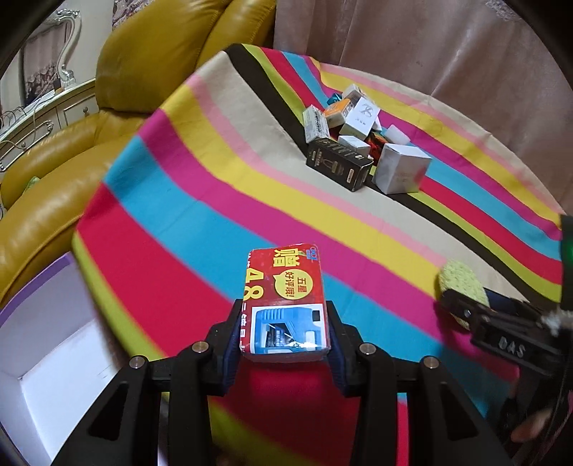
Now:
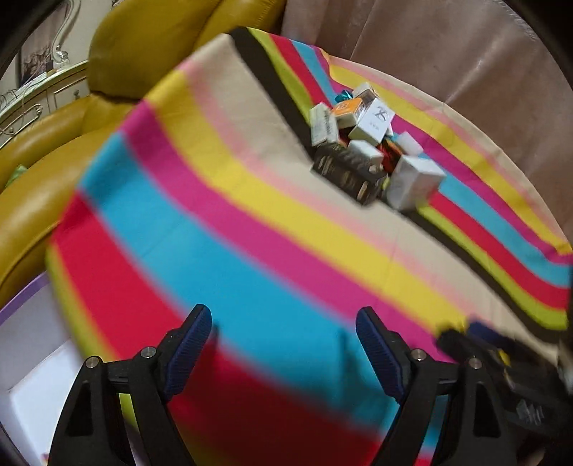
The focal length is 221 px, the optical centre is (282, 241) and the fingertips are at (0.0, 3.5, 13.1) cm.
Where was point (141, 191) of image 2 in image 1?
[157, 186]
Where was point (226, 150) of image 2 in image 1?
[230, 150]
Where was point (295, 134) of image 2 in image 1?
[289, 133]
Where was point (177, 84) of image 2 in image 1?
[185, 96]
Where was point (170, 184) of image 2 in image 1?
[181, 180]
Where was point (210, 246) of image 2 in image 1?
[218, 225]
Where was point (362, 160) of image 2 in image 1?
[349, 151]
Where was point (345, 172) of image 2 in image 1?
[334, 162]
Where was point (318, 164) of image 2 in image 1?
[311, 157]
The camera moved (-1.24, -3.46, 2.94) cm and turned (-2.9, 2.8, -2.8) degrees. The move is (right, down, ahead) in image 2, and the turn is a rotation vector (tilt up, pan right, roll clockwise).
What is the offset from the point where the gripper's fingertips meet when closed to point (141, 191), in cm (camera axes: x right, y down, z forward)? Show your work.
Same point in image 1: (157, 186)
Lens distortion: too large to triangulate
Depth by eye: about 18.9 cm
Right of the camera: about -14.5 cm
Down from the camera: about -5.1 cm
Offset = (right, down, depth) - fingertips = (-14.5, -5.1, 18.9) - (0.0, 3.5, 13.1) = (-14.5, -8.6, 5.8) cm
Would the fingertips close on that exact spot? no
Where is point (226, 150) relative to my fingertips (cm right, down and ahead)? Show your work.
Same point in image 1: (230, 150)
Lens distortion: too large to triangulate
Depth by eye: about 23.5 cm
Right of the camera: about -6.5 cm
Down from the camera: about -10.6 cm
Offset = (right, down, depth) - fingertips = (-6.5, -10.6, 23.5) - (0.0, 3.5, 13.1) = (-6.5, -14.1, 10.4) cm
Would the fingertips close on that exact spot? no
